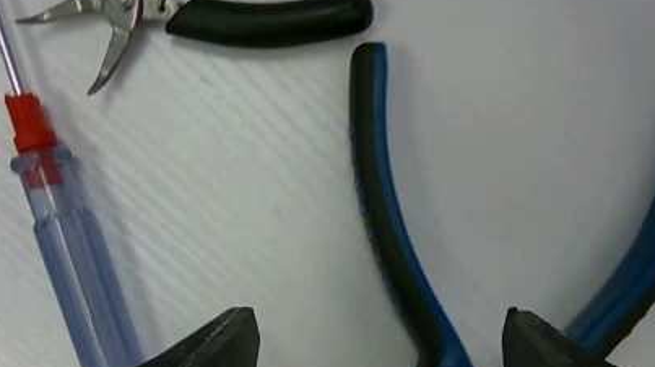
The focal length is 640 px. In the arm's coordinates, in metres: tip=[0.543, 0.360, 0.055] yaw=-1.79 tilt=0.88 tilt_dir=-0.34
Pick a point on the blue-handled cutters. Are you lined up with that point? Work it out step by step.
Blue-handled cutters: at (407, 260)
Going straight down, the gripper lands at: (358, 303)
Error right in the image: about 0.013 m
Error up in the image: about 0.013 m
Image right, in the arm's axes = (cos(yaw), sin(yaw)) = (cos(-1.79), sin(-1.79)) = (-0.217, -0.976)
Image up, in the arm's axes = (-sin(yaw), cos(yaw)) = (0.976, -0.217)
Move = error right * image right + error up * image up = 0.013 * (-0.217, -0.976) + 0.013 * (0.976, -0.217) = (0.010, -0.016) m
Goal = tip + move = (0.543, 0.360) + (0.010, -0.016) = (0.553, 0.344) m
Distance to move = sqrt(0.010^2 + (-0.016)^2) = 0.019 m
Lined up (within 0.02 m)? 0.019 < 0.02, so yes
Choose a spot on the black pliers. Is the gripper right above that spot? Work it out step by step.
Black pliers: at (212, 8)
Going straight down, the gripper lands at: (358, 303)
Error right in the image: about -0.041 m
Error up in the image: about 0.085 m
Image right, in the arm's axes = (cos(yaw), sin(yaw)) = (cos(-1.79), sin(-1.79)) = (-0.217, -0.976)
Image up, in the arm's axes = (-sin(yaw), cos(yaw)) = (0.976, -0.217)
Move = error right * image right + error up * image up = -0.041 * (-0.217, -0.976) + 0.085 * (0.976, -0.217) = (0.092, 0.022) m
Goal = tip + move = (0.543, 0.360) + (0.092, 0.022) = (0.635, 0.382) m
Distance to move = sqrt(0.092^2 + 0.022^2) = 0.095 m
Lined up (within 0.02 m)? 0.095 >= 0.02, so no
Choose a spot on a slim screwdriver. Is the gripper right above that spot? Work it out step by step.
Slim screwdriver: at (65, 254)
Going straight down, the gripper lands at: (358, 303)
Error right in the image: about -0.082 m
Error up in the image: about 0.017 m
Image right, in the arm's axes = (cos(yaw), sin(yaw)) = (cos(-1.79), sin(-1.79)) = (-0.217, -0.976)
Image up, in the arm's axes = (-sin(yaw), cos(yaw)) = (0.976, -0.217)
Move = error right * image right + error up * image up = -0.082 * (-0.217, -0.976) + 0.017 * (0.976, -0.217) = (0.034, 0.076) m
Goal = tip + move = (0.543, 0.360) + (0.034, 0.076) = (0.577, 0.436) m
Distance to move = sqrt(0.034^2 + 0.076^2) = 0.083 m
Lined up (within 0.02 m)? 0.083 >= 0.02, so no
